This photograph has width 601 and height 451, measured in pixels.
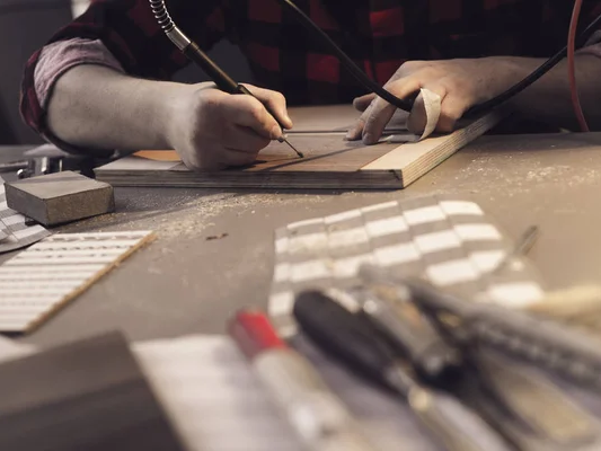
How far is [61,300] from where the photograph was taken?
0.54 m

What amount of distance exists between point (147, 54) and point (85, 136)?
0.26 m

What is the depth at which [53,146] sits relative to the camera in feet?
4.29

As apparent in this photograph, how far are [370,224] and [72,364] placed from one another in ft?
0.95

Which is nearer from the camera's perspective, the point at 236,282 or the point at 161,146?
the point at 236,282

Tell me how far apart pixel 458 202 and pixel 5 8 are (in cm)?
192

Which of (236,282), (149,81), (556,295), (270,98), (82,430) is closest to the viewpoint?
(82,430)

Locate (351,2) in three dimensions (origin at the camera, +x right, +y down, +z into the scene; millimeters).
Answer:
(94, -411, 1259)

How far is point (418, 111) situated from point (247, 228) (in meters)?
0.33

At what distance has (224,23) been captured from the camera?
1.41 m

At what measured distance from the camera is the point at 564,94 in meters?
1.05

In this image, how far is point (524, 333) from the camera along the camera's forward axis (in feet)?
1.13

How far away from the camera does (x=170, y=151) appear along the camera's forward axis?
1.02 metres

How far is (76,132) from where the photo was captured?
3.61 ft

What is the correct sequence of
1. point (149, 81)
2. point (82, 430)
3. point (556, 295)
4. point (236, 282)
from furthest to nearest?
point (149, 81), point (236, 282), point (556, 295), point (82, 430)

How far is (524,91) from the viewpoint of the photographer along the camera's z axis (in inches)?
40.9

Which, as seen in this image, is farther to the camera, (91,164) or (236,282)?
(91,164)

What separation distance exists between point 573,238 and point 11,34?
1983 millimetres

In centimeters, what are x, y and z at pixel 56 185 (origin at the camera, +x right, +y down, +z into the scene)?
(-29, -5, 81)

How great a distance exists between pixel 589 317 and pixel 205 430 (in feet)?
0.73

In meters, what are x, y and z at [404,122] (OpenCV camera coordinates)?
(0.15, -0.15, 1.00)

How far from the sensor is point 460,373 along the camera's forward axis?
1.13 feet

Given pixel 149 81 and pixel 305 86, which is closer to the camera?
pixel 149 81
